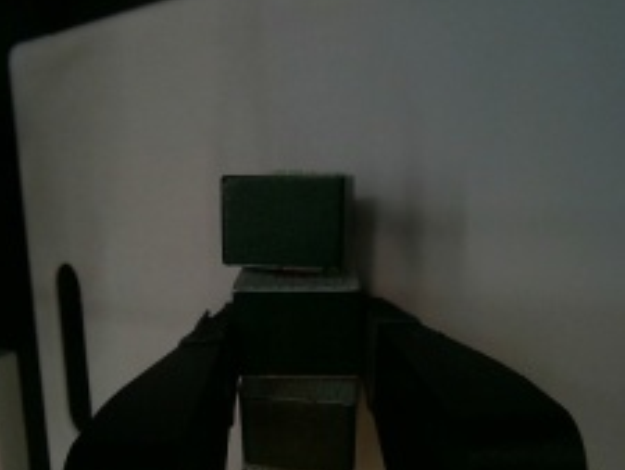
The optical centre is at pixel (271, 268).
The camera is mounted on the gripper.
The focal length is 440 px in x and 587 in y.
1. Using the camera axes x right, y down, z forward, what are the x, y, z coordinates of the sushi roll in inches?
0.2, -0.4, 4.9
